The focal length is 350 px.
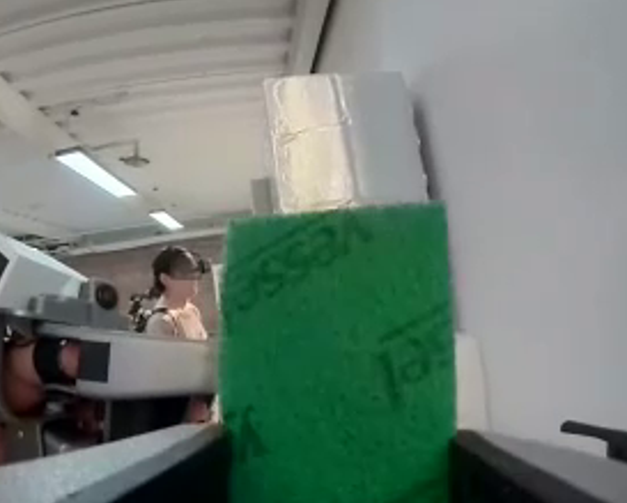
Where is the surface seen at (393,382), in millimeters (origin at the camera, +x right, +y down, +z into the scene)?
(24, 39, 98)

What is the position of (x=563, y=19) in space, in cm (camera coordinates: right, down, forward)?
(37.9, -36.1, 39.8)

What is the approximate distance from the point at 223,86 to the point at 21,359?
2.67m

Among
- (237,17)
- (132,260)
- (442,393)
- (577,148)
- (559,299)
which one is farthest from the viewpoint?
(132,260)

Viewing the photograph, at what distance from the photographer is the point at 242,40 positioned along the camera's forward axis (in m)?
1.94

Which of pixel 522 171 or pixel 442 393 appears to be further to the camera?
pixel 522 171

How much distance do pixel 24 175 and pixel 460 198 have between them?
3867 mm

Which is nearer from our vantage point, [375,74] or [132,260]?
[375,74]

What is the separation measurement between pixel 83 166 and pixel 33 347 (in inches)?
116.04

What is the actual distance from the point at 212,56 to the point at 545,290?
2.29 meters

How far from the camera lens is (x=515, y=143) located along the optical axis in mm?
565

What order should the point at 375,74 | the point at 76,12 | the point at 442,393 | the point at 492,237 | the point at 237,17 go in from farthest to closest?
the point at 237,17 → the point at 76,12 → the point at 375,74 → the point at 492,237 → the point at 442,393

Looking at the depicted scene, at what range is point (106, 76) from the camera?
199.5cm

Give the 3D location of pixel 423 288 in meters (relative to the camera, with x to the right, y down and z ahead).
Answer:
(0.032, 0.011, 0.097)

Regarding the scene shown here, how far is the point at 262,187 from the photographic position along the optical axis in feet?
4.03

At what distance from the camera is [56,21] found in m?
1.41

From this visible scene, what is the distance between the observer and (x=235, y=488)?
0.10 meters

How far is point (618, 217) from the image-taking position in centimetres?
38.2

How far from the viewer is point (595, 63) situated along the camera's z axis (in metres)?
0.37

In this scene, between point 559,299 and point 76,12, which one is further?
point 76,12

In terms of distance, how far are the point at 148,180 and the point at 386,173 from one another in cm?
381.2

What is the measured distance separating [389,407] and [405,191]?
776 mm

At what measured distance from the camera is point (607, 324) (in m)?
0.41
